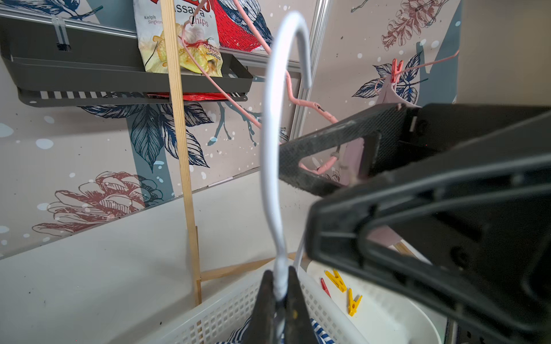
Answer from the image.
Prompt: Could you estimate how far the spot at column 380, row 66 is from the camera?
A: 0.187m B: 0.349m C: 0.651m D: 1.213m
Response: C

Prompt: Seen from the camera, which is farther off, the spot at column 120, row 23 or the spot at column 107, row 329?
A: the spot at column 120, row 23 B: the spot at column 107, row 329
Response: A

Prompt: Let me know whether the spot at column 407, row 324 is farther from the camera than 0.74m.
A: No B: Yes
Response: A

